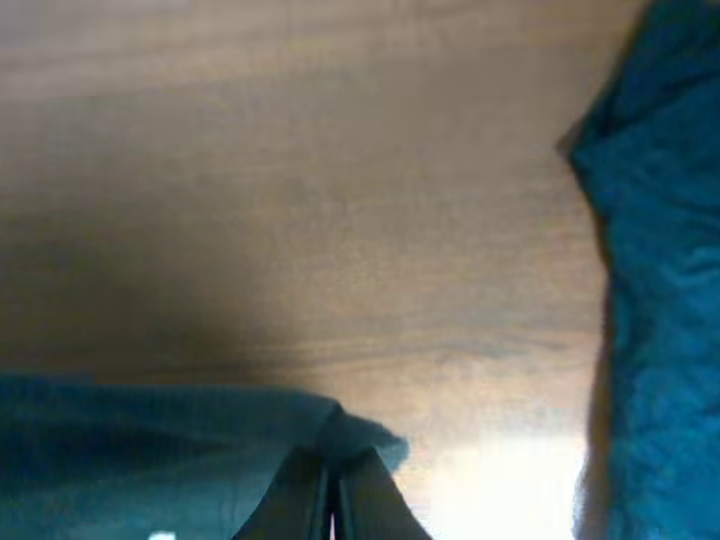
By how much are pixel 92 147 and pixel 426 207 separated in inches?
11.63

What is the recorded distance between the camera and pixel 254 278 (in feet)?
1.29

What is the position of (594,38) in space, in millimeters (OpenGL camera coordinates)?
(215, 213, -456)

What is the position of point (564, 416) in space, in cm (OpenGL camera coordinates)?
(15.7, -11.2, -38.2)

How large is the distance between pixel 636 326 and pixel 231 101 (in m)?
0.38

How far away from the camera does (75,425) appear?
0.35m

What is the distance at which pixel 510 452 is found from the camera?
1.229 feet

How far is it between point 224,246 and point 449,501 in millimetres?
264

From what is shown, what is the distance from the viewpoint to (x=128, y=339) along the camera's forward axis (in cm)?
37.8

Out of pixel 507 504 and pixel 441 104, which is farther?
pixel 441 104

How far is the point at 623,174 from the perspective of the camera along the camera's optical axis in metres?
0.41

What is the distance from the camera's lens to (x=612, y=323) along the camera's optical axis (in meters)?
0.40

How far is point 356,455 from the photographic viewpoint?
0.250ft

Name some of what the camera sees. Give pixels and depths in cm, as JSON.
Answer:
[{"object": "dark blue garment", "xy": [710, 270], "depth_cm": 39.5}]

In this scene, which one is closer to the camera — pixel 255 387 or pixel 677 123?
pixel 255 387

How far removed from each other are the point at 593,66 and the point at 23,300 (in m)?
0.53

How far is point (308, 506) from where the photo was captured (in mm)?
61
